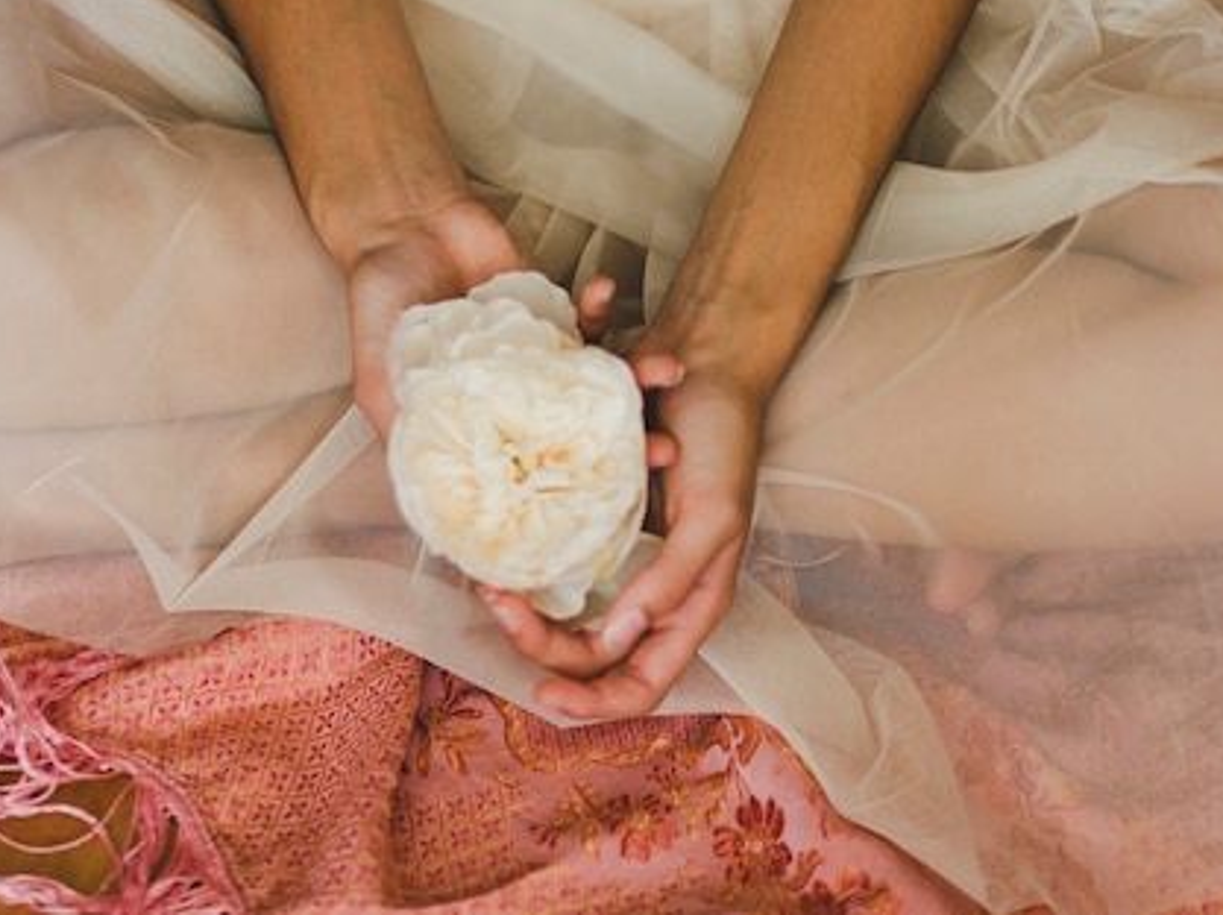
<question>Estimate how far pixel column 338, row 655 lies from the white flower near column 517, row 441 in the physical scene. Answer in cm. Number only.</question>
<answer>25.4</answer>
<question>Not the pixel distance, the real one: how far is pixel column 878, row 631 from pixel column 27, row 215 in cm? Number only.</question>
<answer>35.8</answer>
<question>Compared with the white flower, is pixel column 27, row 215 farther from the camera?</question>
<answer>yes</answer>
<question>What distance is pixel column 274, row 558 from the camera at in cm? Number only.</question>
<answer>108.7</answer>
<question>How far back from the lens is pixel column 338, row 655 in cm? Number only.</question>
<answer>116.7</answer>
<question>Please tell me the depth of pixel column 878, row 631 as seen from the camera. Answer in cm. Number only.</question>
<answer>108.9</answer>
